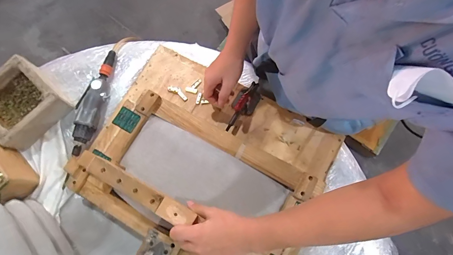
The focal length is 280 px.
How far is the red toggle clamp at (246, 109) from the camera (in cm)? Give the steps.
Opposite edges: (256, 83), (227, 131)
Physical span ≈ 13.4 cm
Span in pixels = √((256 − 227)² + (131 − 83)²) = 56 px
Distance = focal length × physical span ÷ span in pixels = 280 × 13.4 ÷ 56 = 67.0 cm
